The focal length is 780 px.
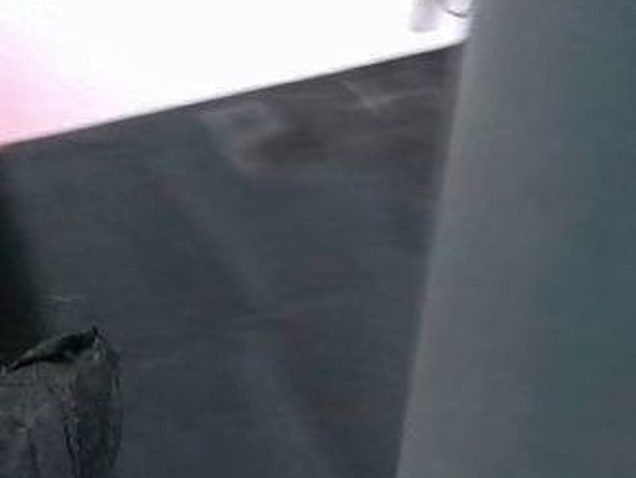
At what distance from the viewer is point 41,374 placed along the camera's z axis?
86mm

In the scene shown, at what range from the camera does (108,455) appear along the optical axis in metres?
0.086

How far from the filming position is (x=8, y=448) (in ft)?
0.235

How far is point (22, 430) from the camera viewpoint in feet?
0.243
